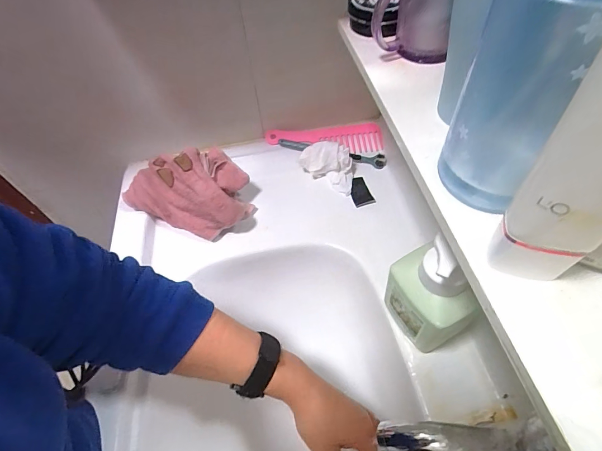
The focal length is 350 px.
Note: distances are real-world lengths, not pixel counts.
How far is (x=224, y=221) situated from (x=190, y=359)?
237mm

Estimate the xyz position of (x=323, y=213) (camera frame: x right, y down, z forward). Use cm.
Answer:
(3.8, -2.0, 57.0)

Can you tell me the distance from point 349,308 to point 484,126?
14.75 inches

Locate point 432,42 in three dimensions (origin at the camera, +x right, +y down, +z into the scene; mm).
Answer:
(127, -176, 332)

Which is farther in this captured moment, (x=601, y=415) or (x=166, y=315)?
(x=166, y=315)

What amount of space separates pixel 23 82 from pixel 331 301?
0.560m

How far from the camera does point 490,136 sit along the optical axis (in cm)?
23.2

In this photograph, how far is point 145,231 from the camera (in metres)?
0.576

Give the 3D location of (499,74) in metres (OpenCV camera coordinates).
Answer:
(0.119, -0.090, 0.207)

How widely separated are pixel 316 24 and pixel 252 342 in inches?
23.33

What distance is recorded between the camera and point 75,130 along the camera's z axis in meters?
0.606

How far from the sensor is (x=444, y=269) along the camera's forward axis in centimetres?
29.5

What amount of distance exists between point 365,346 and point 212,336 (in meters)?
0.296

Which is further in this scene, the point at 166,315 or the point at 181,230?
the point at 181,230

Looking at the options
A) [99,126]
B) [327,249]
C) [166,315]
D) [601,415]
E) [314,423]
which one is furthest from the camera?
[99,126]

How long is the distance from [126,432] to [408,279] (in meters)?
0.353

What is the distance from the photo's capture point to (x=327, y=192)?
0.592m

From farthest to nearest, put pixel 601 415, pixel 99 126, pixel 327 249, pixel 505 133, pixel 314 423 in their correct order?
pixel 99 126 → pixel 327 249 → pixel 314 423 → pixel 505 133 → pixel 601 415

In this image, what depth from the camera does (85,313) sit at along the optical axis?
0.855 feet

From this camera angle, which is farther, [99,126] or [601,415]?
[99,126]

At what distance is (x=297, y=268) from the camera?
551 mm

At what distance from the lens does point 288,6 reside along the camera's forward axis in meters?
0.606

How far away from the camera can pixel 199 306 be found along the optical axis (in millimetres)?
343
